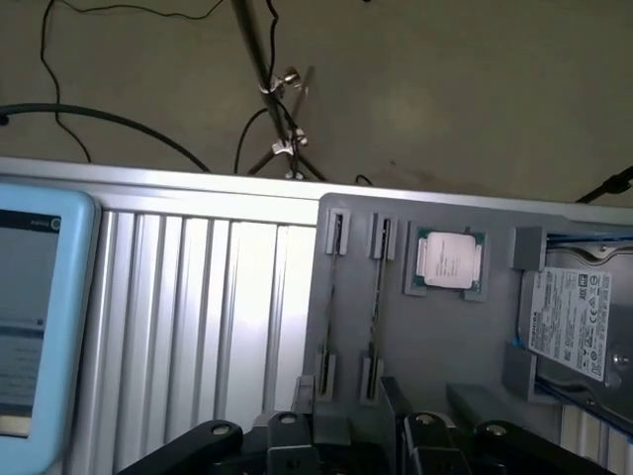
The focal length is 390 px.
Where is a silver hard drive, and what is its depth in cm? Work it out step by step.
Pixel: (579, 322)
Edge pixels: (575, 243), (575, 403)
Size in the image = 403 - 243 = 160 px
Physical size ≈ 10.0 cm
Distance from the camera = focal length · physical size / size in the image = 390 · 10.0 / 160 = 24.4 cm
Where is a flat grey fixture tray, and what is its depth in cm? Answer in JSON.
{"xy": [435, 346], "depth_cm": 31.1}
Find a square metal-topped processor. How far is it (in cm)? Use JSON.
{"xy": [447, 262], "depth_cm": 30.0}
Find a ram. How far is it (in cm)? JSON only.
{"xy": [376, 298], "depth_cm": 30.7}
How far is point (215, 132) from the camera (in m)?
1.169
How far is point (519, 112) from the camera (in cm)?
120.0
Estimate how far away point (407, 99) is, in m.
1.195
